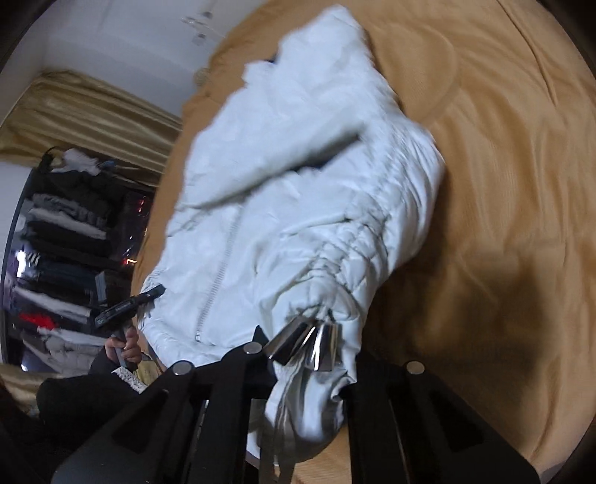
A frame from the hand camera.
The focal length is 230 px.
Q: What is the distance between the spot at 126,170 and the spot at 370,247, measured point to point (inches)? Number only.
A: 78.3
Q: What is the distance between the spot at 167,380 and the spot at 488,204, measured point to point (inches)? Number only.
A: 9.2
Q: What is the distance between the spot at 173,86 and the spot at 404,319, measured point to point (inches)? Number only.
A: 86.2
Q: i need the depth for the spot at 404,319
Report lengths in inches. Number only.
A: 6.1
